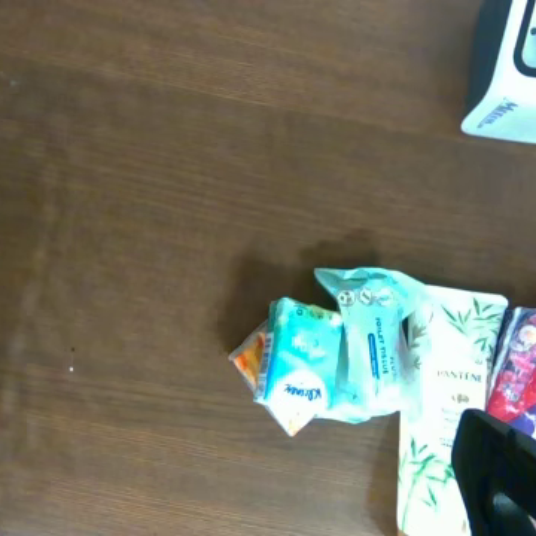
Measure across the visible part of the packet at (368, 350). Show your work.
Physical size ≈ 11.1 cm
Endpoints: (368, 268), (368, 419)
Size in pixels = 419 - 268 = 151 px
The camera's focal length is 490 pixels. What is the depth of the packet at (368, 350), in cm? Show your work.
Distance = focal length * physical size / size in pixels = 490 * 11.1 / 151 = 36.0 cm
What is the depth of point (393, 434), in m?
0.386
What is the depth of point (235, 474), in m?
0.382
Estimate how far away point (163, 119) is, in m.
0.405
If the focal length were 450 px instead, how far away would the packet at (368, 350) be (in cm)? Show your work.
Distance = focal length * physical size / size in pixels = 450 * 11.1 / 151 = 33.1 cm
